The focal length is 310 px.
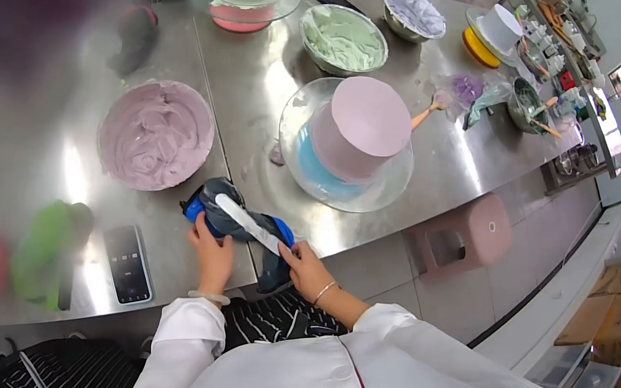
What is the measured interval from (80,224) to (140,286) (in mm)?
183

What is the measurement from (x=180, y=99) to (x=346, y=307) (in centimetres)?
51.1

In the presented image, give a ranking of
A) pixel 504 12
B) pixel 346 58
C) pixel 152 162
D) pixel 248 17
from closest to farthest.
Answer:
pixel 152 162
pixel 248 17
pixel 346 58
pixel 504 12

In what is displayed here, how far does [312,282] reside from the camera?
0.534m

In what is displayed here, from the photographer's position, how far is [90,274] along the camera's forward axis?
47.1 cm

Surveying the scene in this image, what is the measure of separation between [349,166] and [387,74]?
406mm

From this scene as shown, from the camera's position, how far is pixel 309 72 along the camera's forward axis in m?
0.791

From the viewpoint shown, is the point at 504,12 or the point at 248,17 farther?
the point at 504,12

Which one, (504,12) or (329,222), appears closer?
(329,222)

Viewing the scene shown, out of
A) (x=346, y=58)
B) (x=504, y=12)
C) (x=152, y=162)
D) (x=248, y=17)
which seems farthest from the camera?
(x=504, y=12)

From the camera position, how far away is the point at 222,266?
491 millimetres

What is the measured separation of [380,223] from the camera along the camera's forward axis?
69.2 cm

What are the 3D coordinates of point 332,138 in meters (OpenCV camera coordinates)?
(0.043, -0.107, 0.588)

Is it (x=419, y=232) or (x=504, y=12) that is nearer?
(x=504, y=12)

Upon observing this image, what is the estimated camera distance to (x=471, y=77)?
92.6 centimetres

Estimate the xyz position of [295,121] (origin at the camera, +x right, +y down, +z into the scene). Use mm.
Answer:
(-28, -143, 592)

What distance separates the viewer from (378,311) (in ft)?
1.496

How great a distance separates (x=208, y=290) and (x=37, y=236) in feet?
1.346

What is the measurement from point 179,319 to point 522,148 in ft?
4.103

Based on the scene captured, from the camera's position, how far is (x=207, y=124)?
54.8 cm

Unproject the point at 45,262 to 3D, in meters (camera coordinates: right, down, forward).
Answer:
(-0.532, 0.152, 0.445)

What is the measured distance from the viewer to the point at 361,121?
509 mm

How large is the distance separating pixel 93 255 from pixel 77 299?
10.2 cm
